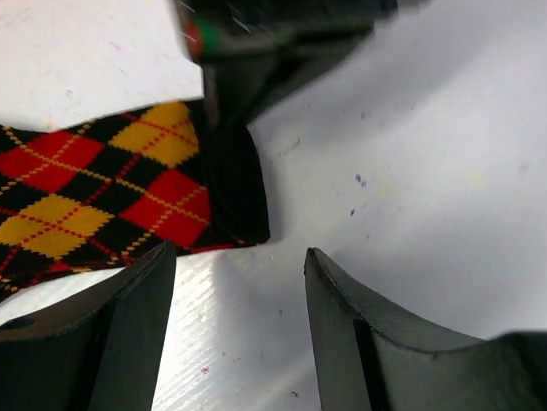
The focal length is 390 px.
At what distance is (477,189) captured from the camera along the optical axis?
0.608 ft

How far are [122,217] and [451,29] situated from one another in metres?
0.19

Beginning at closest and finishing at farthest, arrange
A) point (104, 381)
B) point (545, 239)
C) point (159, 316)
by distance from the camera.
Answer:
1. point (104, 381)
2. point (159, 316)
3. point (545, 239)

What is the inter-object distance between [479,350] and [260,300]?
0.15 m

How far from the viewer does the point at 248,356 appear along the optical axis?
7.11 inches

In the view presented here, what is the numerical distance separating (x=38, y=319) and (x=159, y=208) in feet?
0.37

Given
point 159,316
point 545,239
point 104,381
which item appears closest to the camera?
point 104,381

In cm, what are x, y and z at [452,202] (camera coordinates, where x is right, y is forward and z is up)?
(8.3, 18.5, 0.1)

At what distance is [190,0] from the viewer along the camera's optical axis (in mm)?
90

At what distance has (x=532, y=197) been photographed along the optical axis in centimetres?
18.2

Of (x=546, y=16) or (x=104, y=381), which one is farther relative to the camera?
(x=546, y=16)

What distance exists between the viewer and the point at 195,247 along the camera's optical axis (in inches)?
7.24

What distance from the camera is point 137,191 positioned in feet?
0.62

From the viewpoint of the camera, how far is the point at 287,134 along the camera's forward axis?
0.650 ft

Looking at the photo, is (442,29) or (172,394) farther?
(442,29)

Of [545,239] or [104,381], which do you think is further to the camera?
[545,239]

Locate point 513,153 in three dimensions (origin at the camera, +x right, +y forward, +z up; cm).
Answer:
(11.2, 18.7, 2.4)

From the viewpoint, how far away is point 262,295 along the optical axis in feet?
0.61

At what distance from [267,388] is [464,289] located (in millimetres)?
99

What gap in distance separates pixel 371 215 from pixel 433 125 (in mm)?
54

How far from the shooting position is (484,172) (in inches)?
7.34

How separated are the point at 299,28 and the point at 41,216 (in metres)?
0.16

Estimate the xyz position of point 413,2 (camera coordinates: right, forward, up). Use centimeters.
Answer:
(4.3, 12.1, 6.2)
